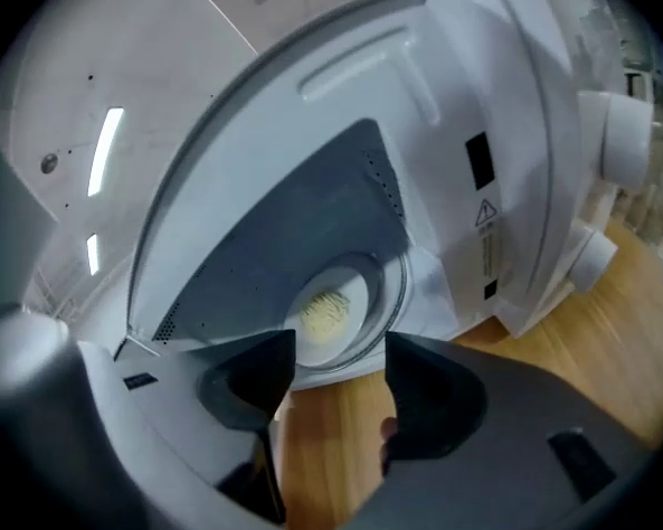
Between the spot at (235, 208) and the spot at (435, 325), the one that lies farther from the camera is the spot at (435, 325).
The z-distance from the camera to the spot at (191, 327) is seven inches.
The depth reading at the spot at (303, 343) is nine inches.
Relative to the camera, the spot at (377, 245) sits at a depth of ten inches.
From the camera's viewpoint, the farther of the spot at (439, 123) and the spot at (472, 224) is the spot at (472, 224).
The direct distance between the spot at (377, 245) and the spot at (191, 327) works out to twelve inches.
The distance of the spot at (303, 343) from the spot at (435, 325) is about seven inches.
